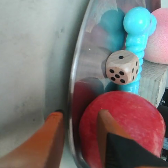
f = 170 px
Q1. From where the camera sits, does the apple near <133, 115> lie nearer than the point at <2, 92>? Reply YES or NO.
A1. NO.

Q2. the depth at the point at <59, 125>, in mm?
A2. Around 95 mm.

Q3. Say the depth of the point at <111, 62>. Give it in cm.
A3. Maybe 18.8 cm.

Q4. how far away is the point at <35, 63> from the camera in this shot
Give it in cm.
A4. Approximately 11.0 cm.

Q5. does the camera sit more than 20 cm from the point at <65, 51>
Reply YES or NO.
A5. NO.

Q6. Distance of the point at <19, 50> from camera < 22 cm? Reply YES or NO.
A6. YES.

